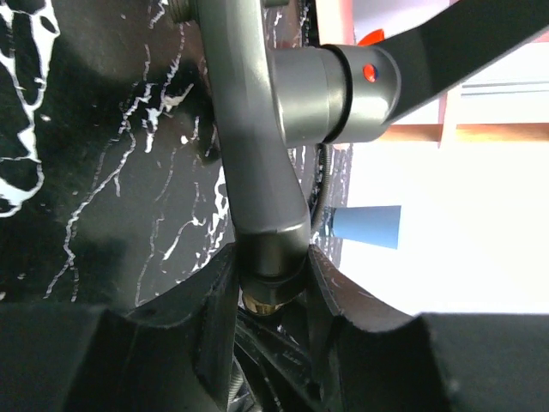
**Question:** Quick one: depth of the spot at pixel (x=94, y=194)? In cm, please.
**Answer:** Close to 16.1 cm.

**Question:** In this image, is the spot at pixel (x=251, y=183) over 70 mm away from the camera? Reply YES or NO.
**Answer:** YES.

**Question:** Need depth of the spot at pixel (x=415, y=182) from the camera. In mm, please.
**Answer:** Close to 833 mm.

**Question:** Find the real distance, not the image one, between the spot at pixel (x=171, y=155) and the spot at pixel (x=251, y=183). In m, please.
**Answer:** About 0.108 m.

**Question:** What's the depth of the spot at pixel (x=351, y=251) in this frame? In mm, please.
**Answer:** Close to 840 mm.

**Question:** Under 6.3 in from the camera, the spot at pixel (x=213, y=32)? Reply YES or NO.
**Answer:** YES.

